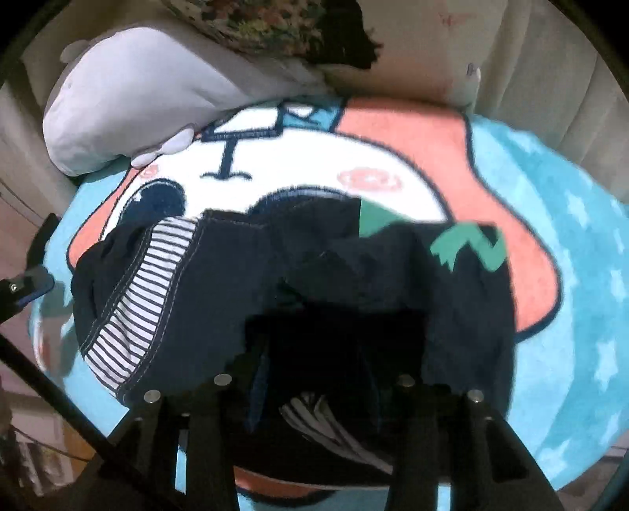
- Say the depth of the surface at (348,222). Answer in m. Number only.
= 0.135
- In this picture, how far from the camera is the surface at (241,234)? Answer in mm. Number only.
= 143
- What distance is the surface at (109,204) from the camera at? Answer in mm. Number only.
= 203
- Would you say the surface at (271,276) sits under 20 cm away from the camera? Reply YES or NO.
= YES.
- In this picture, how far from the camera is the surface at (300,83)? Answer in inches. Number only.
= 8.0
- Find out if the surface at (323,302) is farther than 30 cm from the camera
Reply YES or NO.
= NO.
